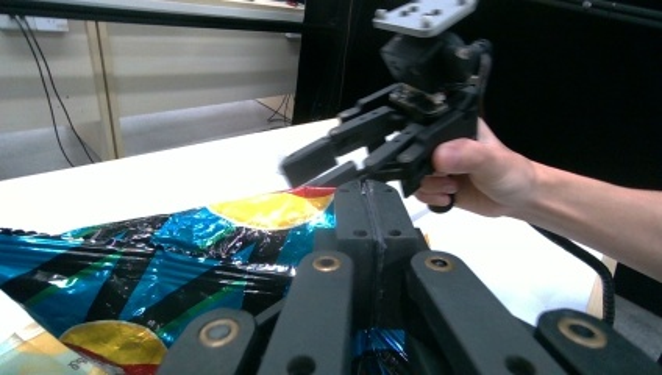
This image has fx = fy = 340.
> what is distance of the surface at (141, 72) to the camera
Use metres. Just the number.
1.355
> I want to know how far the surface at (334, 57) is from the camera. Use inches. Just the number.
60.2
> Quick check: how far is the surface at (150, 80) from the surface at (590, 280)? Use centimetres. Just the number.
155.9
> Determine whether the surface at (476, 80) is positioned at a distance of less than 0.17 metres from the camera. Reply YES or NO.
NO
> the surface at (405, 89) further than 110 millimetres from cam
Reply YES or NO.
YES
